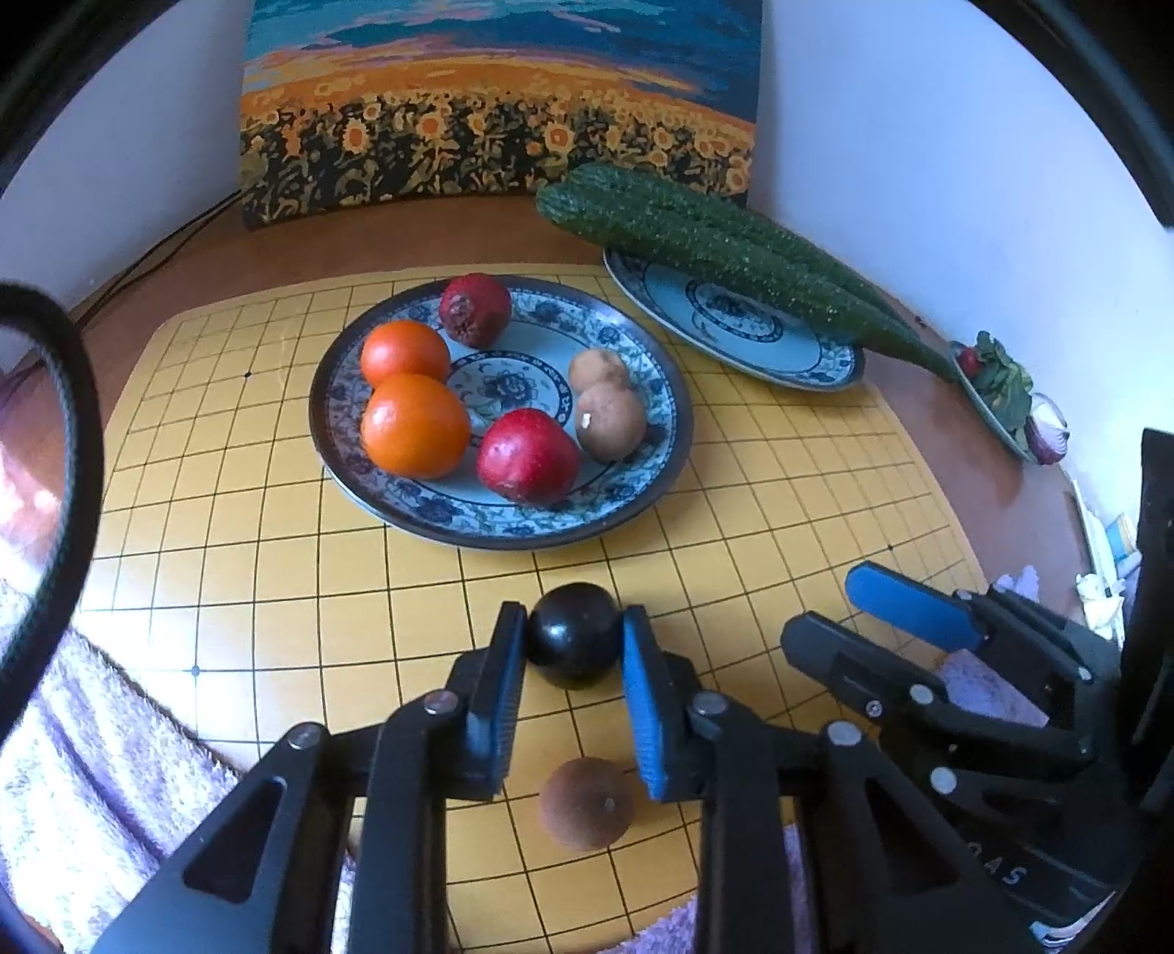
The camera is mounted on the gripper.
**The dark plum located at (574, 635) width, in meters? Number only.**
0.024

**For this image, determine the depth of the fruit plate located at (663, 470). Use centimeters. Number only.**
15.3

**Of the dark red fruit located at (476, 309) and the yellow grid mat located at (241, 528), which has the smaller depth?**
yellow grid mat

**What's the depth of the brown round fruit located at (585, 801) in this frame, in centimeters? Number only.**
8.6

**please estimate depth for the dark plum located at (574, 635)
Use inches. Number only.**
4.1

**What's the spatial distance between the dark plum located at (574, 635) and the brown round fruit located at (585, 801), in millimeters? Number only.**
41

